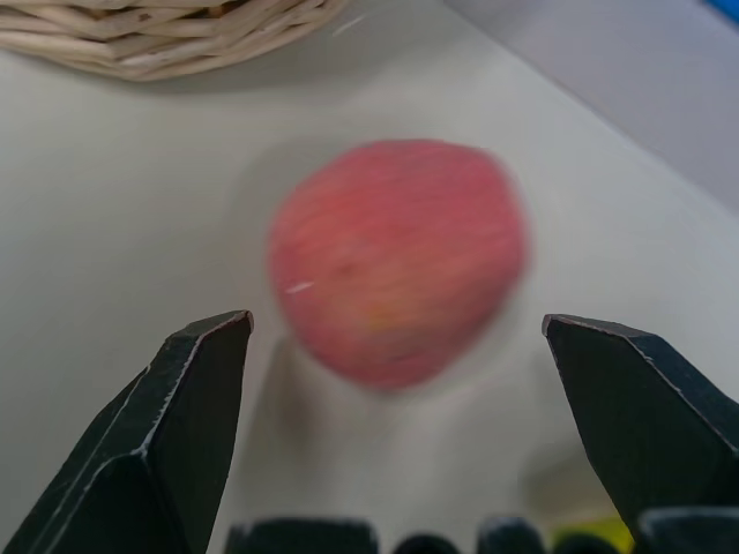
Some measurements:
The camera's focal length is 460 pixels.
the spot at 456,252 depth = 107mm.
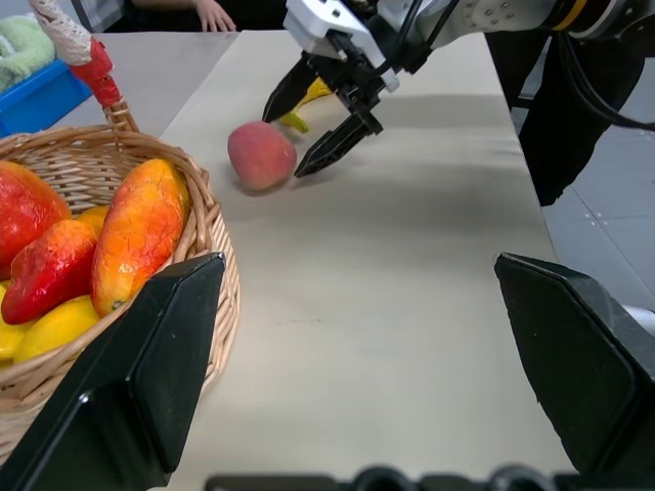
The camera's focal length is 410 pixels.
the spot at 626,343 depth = 62mm.
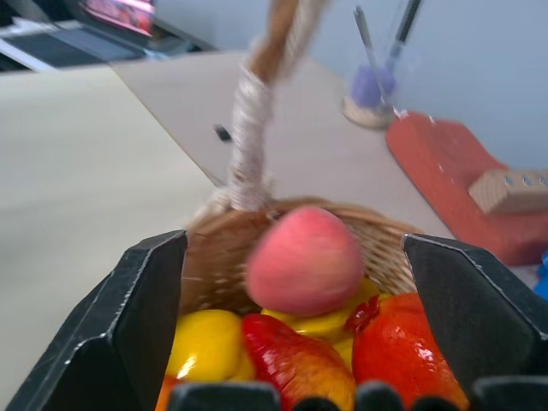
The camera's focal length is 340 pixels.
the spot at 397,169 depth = 460mm.
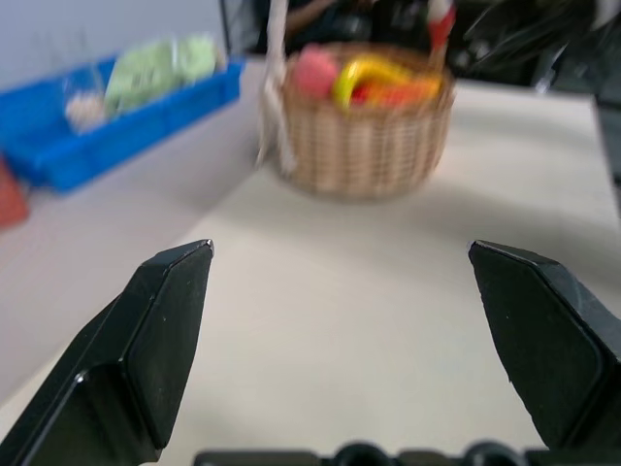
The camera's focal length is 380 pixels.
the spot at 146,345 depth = 63mm.
